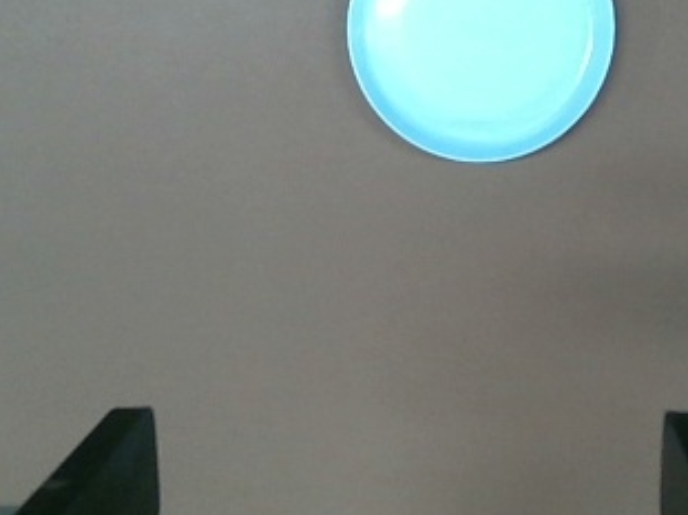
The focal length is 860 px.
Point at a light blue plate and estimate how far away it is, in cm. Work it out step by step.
Pixel: (483, 3)
Edges: (348, 27), (613, 27)
Apparent size = 613 - 348 = 265 px
Physical size ≈ 18.5 cm
Distance from the camera = focal length · physical size / apparent size = 860 · 18.5 / 265 = 60.0 cm
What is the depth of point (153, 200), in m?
0.634
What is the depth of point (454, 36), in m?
0.608
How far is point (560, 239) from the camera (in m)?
0.627
